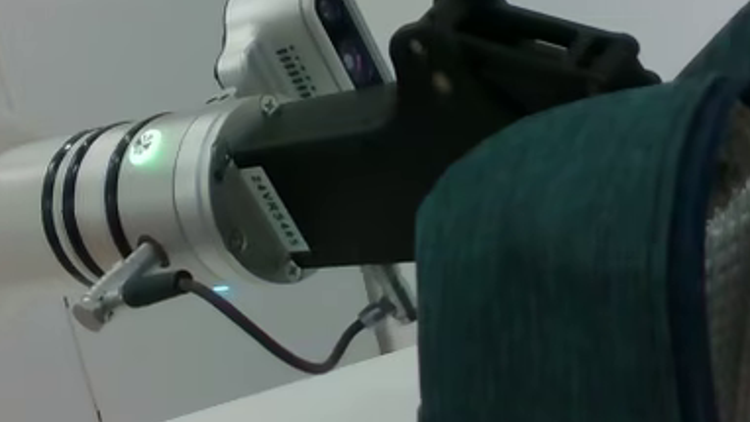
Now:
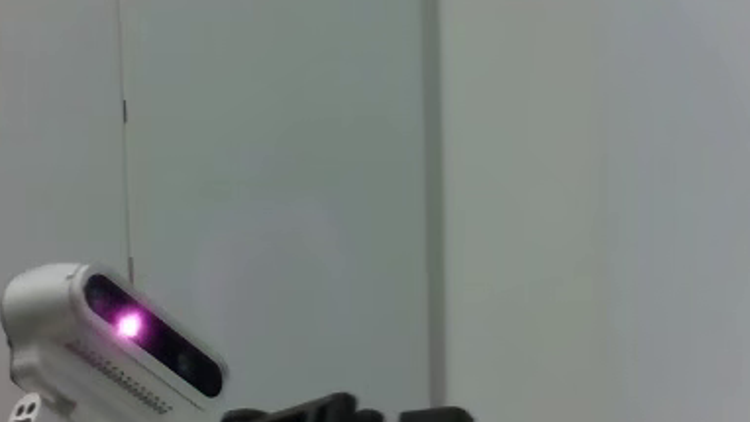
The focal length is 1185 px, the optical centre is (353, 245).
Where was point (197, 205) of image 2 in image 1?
[71, 41]
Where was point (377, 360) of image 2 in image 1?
hidden
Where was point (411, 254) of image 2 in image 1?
hidden
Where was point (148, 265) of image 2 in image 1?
[36, 113]
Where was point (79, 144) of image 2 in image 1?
out of view
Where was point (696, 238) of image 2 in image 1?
out of view
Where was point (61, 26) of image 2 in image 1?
out of view
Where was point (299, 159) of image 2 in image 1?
out of view
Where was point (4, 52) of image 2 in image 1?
out of view
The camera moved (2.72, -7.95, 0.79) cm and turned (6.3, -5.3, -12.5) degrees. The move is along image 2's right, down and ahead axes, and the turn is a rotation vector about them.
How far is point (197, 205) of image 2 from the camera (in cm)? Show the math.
In image 1: (71, 41)
Lens distortion: small
Without the rotation = (71, 41) rotated by (-6.3, 5.3, 12.5) degrees = (222, 132)
Shift in y = 132 - 205 = -73 px
Pixels from centre = 132 - 245 = -113 px
Depth = (focal length · move down - pixels from centre · move ahead) / shift = (1185 · (-7.95) - (-113) · 0.79) / (-73) = (-9420.75 - (-89.27)) / (-73) = -9331.48 / (-73) = 127.8 cm
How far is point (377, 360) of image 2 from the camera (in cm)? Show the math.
In image 1: hidden, so can't triangulate
Depth by eye ≈ 132.4 cm
